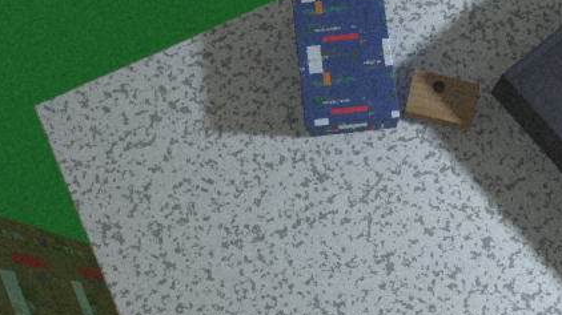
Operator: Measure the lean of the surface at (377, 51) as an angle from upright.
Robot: About 90 deg.
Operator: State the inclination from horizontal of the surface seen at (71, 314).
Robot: About 90 deg.
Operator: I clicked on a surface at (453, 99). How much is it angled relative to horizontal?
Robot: About 0 deg.
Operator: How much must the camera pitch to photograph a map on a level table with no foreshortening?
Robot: About 12 deg.
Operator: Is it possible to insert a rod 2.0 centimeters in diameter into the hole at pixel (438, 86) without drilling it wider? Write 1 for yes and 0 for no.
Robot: 0
